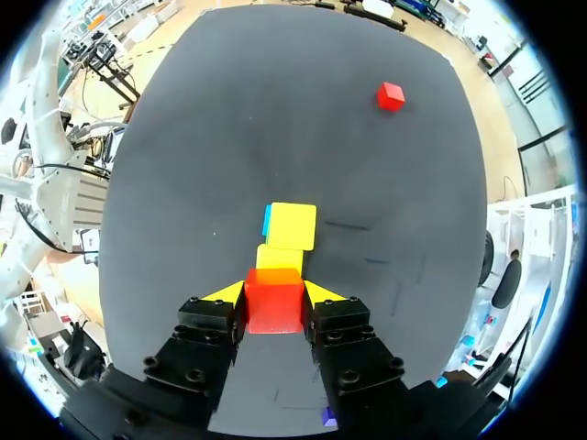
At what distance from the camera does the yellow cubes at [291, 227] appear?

That's 0.125 meters.

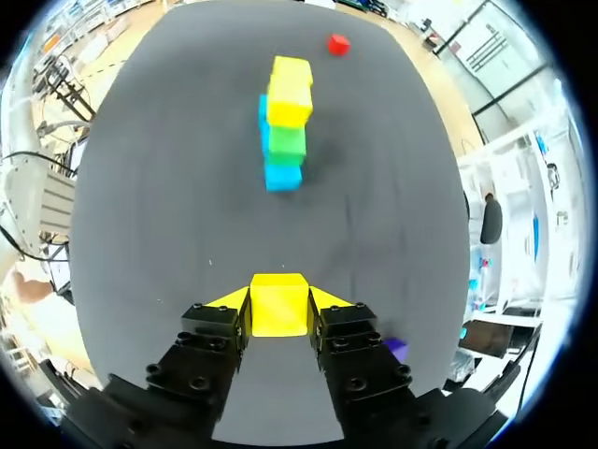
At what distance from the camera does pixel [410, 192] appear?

That's 0.240 meters.

